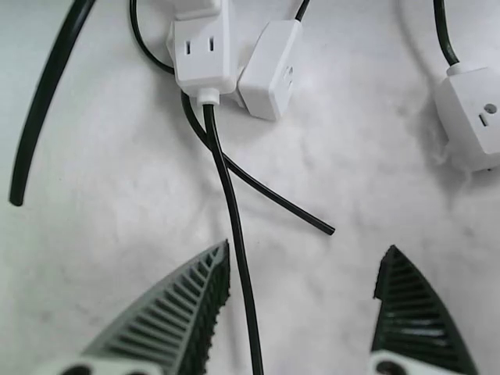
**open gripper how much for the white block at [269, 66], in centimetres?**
roughly 2.4 centimetres

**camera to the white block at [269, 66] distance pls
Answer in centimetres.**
Its depth is about 16.9 centimetres.

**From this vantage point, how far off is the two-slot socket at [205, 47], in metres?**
Around 0.165 metres.

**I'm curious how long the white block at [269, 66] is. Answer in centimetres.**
It's 4.9 centimetres long.

